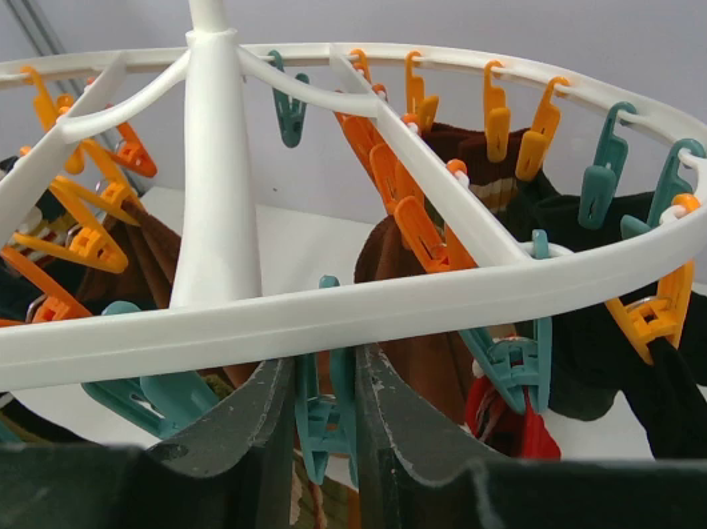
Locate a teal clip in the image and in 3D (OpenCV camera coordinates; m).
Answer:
[322,439], at (-0.009, 0.051, 0.151)

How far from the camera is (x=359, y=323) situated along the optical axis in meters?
0.123

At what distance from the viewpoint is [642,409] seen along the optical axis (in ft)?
0.738

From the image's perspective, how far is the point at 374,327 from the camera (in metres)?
0.124

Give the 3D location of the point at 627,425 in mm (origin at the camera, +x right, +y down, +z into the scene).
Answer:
(264, 155, 502)

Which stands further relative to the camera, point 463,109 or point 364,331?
point 463,109

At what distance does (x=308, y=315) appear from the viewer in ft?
0.392

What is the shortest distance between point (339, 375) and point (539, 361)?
0.285ft

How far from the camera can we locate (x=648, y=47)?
45.7 cm

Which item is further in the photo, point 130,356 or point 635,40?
point 635,40

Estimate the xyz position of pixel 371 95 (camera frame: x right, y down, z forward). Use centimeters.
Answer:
(0.9, -8.3, 25.7)

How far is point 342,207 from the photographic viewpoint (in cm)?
77.3

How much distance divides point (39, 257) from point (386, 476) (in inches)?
9.50

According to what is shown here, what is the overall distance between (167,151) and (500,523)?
922mm

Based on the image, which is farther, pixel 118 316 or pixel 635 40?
pixel 635 40

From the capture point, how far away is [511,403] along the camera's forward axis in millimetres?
190

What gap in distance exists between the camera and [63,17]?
0.741 metres

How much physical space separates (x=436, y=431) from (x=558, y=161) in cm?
51.8
